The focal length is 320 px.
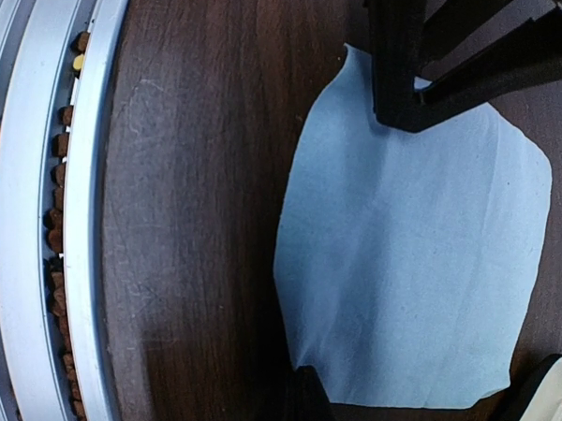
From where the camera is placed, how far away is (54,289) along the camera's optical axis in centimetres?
8.3

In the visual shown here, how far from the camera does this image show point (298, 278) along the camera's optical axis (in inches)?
3.81

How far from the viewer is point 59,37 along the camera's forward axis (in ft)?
0.27

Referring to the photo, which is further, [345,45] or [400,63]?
[345,45]

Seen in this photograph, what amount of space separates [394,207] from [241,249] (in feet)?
0.17

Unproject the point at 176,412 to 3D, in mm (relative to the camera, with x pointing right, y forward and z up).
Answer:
(-35, 87, -67)

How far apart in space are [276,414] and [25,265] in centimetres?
8.7

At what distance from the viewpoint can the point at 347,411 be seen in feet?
0.33

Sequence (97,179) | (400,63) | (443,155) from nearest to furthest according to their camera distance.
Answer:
1. (400,63)
2. (97,179)
3. (443,155)

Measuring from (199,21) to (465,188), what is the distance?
0.383 feet

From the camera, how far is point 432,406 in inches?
4.26

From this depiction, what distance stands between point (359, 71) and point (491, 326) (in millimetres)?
124

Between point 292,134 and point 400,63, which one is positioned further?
point 292,134

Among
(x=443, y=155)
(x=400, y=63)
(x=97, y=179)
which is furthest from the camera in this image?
(x=443, y=155)

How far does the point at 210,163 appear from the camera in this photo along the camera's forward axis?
0.304 feet

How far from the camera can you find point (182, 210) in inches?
3.56

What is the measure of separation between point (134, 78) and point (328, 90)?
6.4 centimetres

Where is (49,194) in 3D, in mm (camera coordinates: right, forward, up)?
(-74, 83, 5)

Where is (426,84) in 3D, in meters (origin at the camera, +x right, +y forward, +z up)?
(0.057, 0.109, 0.050)

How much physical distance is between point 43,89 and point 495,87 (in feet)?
0.43

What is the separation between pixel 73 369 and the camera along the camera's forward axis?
0.08 m

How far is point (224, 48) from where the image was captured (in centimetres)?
9.4
